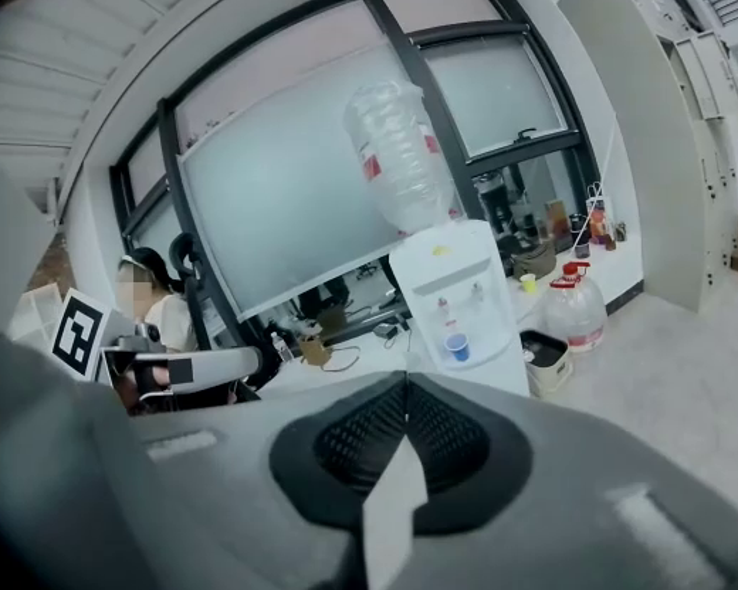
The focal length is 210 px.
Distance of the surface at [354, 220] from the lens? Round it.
47 in.
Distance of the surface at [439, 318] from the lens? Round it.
25 in.
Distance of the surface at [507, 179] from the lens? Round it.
41 in.
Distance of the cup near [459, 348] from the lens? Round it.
24 in.
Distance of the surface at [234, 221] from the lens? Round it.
51 in.
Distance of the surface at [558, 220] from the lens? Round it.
44 in.
